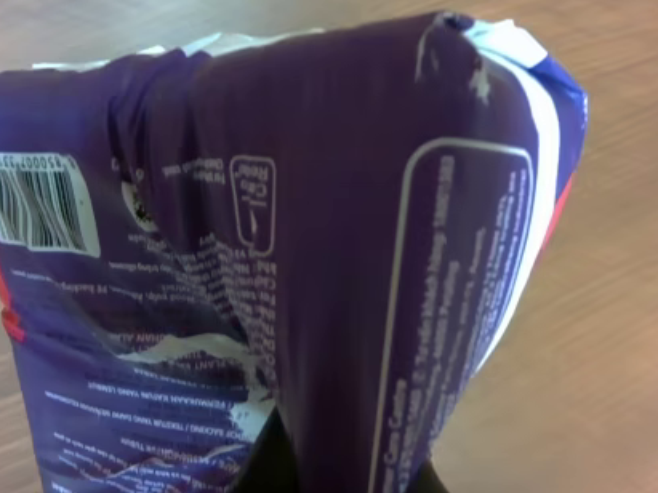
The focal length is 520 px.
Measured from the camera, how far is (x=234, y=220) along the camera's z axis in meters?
0.078

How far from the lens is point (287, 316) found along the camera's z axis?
0.240 feet

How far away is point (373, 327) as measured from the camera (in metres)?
0.066

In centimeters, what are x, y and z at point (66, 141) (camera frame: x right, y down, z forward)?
(-4.8, -1.9, 9.5)

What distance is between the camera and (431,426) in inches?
2.72

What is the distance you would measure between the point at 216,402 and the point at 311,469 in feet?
0.160

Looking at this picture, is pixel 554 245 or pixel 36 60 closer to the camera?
pixel 36 60

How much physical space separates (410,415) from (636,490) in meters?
0.367

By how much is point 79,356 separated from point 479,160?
103 mm

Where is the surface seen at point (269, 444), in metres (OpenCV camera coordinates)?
(-0.008, 0.027, 0.072)

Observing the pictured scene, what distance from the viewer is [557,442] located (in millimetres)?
316

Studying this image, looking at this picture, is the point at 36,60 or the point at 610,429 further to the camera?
the point at 610,429

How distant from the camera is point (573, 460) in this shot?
12.72 inches

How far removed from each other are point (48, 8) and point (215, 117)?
16.0 cm

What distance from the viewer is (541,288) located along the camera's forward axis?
0.929 ft

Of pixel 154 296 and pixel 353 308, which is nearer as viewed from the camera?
pixel 353 308

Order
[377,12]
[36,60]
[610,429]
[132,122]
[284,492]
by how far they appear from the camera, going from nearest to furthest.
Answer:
[284,492] → [132,122] → [36,60] → [377,12] → [610,429]

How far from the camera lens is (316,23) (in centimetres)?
21.8

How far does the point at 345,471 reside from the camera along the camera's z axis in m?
0.069

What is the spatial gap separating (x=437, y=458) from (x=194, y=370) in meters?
0.223

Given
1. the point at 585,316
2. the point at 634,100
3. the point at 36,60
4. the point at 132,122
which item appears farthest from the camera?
the point at 585,316

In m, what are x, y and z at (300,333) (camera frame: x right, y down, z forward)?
(-0.004, 0.012, 0.072)

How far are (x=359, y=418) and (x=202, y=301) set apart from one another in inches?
1.79
